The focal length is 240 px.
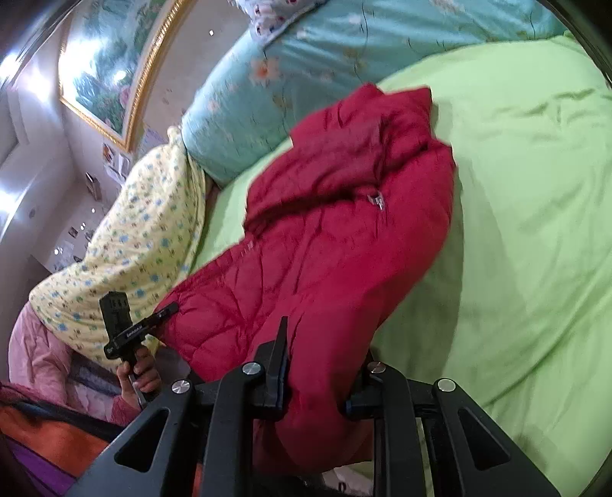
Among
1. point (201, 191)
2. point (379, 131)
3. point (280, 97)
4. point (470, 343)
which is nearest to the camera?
point (470, 343)

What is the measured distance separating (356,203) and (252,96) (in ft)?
1.822

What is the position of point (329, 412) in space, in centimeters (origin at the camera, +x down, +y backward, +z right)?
(5.1, -6.8, 0.6)

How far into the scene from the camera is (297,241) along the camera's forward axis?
0.379 m

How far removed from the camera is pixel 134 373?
0.316 metres

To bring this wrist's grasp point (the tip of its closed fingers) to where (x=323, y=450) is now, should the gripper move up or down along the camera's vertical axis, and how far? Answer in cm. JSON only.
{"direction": "down", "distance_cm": 3.4}

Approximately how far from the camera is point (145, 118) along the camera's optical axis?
3.164 feet

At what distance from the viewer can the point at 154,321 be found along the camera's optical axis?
35.1 cm

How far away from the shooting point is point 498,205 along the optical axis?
16.9 cm

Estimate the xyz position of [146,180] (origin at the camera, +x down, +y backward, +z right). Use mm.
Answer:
(-352, -783, -701)

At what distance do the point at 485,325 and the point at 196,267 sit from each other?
876mm

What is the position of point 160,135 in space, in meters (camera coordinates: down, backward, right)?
(-0.789, -1.085, -0.931)

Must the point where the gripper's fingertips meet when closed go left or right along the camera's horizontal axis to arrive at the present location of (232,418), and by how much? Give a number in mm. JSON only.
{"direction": "left", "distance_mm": 23}

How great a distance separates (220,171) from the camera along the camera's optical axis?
0.915 meters

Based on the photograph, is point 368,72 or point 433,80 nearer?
point 433,80

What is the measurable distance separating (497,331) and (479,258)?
0.067 m

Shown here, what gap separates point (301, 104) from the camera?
57.9cm

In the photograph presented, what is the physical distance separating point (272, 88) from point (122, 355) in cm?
75.6

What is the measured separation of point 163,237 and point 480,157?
2.934 ft

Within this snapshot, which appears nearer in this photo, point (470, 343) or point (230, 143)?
point (470, 343)

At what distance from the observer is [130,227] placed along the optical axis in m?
0.667

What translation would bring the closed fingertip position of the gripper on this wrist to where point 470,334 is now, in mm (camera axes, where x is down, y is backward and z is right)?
(18, -14, 121)

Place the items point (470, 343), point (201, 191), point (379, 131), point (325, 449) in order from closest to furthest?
1. point (325, 449)
2. point (470, 343)
3. point (379, 131)
4. point (201, 191)

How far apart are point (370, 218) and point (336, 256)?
0.061 meters

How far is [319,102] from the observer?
563 millimetres

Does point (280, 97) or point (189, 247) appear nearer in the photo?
point (280, 97)

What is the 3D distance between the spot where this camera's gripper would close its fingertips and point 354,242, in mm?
155
